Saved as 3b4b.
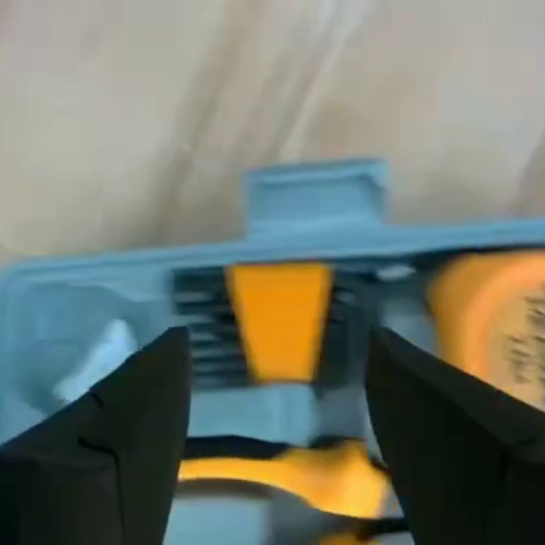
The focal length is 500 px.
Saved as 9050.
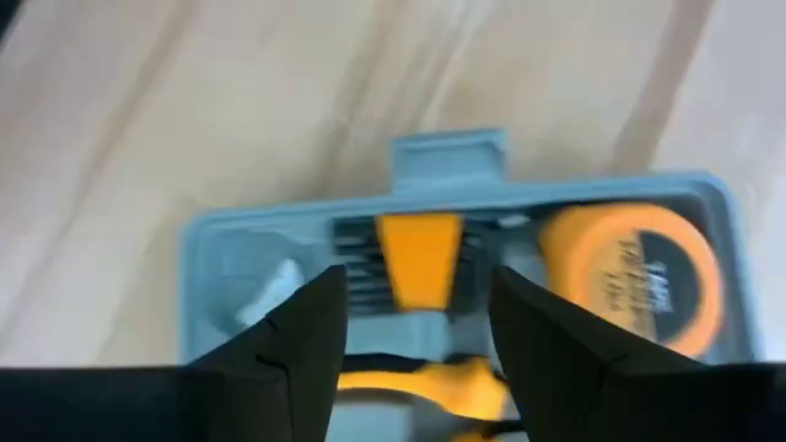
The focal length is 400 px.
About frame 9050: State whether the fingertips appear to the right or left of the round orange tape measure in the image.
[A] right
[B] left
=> B
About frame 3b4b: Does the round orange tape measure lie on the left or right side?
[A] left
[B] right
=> B
